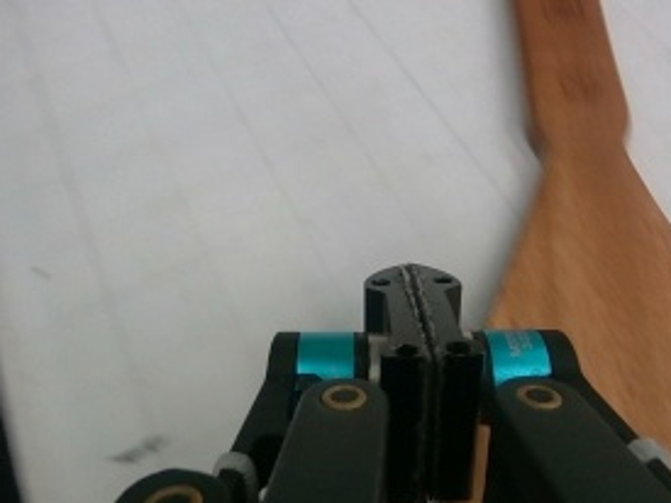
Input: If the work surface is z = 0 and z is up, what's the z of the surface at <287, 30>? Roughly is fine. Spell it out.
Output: zero centimetres
